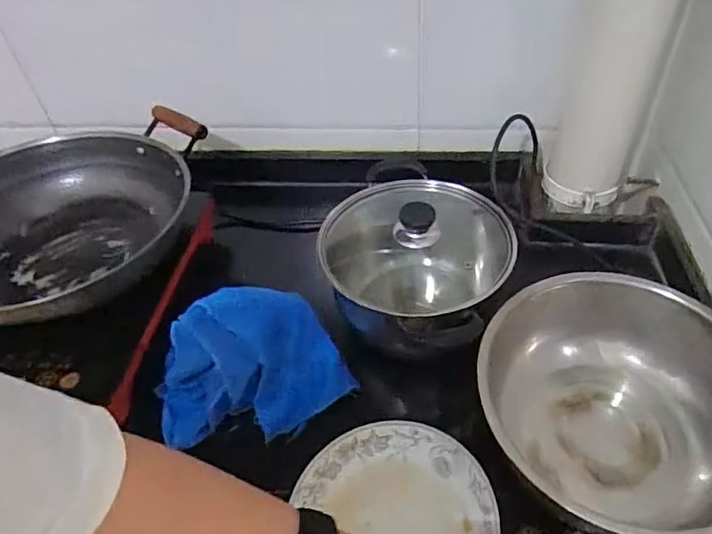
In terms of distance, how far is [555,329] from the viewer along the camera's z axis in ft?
1.978

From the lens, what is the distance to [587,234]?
0.728 m

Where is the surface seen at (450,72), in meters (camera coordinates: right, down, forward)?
(0.141, -0.289, 0.796)

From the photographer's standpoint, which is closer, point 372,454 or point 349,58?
point 372,454

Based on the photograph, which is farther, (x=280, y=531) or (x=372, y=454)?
(x=372, y=454)

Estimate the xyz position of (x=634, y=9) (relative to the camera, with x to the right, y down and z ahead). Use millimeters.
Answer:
(368, -341, 681)

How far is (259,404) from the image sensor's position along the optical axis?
1.962 ft

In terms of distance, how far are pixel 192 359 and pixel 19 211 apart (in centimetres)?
30.0

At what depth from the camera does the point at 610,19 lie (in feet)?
2.291

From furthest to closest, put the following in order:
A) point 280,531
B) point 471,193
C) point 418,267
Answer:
point 418,267
point 471,193
point 280,531

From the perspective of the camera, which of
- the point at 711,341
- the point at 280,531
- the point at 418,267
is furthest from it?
the point at 418,267

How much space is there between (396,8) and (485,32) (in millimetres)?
146

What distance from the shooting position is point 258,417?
1.957 ft

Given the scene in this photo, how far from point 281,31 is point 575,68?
0.418 metres

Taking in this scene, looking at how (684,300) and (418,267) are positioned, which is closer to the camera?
(684,300)

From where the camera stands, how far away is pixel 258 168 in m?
0.829

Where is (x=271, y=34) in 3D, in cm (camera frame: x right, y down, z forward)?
(-10.8, -30.2, 72.1)

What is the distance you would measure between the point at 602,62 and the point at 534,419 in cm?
51.1

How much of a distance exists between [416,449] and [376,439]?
4.3 centimetres

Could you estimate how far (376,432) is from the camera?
1.854ft

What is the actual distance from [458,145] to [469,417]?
382 mm

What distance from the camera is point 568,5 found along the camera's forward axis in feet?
2.279

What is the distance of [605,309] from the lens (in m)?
0.584
